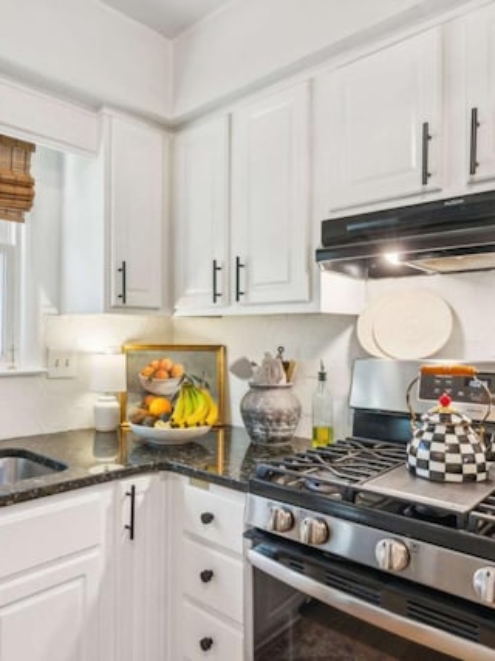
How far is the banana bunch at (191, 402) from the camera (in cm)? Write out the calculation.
Opposite edges: (170, 414), (218, 414)
True span ≈ 19.4 cm
Span in the image = 218 - 170 = 48 px
Focal length ≈ 520 px
Distance from the camera = focal length × true span / span in the image = 520 × 19.4 / 48 = 210.2 cm
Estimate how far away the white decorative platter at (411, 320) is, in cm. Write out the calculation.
Opposite edges: (356, 324), (455, 324)
True span ≈ 32.0 cm
Span in the image = 455 - 356 = 99 px
Distance from the camera = focal length × true span / span in the image = 520 × 32.0 / 99 = 168.1 cm
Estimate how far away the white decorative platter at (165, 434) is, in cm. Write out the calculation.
Opposite edges: (129, 429), (210, 430)
True span ≈ 29.5 cm
Span in the image = √((210 - 129)² + (430 - 429)²) = 81 px
Distance from the camera = focal length × true span / span in the image = 520 × 29.5 / 81 = 189.4 cm
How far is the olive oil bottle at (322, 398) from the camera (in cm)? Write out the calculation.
Opposite edges: (322, 361), (322, 446)
True span ≈ 30.2 cm
Span in the image = 446 - 361 = 85 px
Distance from the camera = focal length × true span / span in the image = 520 × 30.2 / 85 = 184.8 cm
